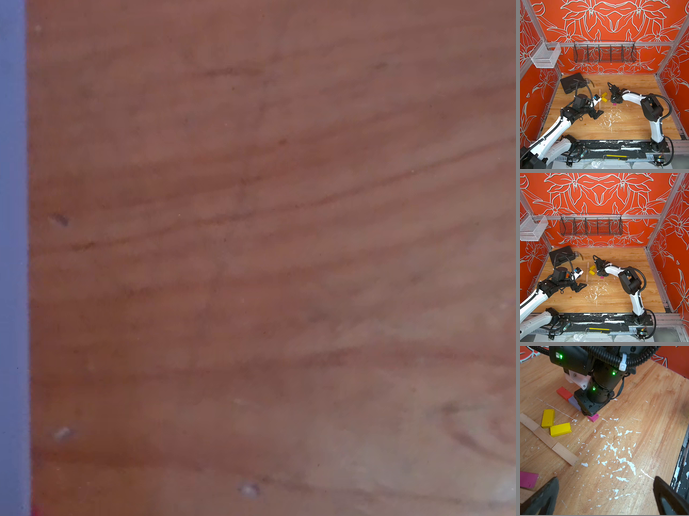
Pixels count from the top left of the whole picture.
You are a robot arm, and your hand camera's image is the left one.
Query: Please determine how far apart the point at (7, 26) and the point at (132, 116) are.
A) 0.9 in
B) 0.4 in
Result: A)
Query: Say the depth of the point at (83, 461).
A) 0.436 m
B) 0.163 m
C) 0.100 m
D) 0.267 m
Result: C)
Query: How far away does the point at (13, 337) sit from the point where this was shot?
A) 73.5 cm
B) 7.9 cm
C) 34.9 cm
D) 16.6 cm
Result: B)
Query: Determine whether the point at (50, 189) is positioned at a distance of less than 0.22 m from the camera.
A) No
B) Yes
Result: B)
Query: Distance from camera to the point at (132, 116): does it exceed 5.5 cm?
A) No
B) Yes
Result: B)
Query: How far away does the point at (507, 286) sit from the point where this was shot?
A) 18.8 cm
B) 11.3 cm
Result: B)
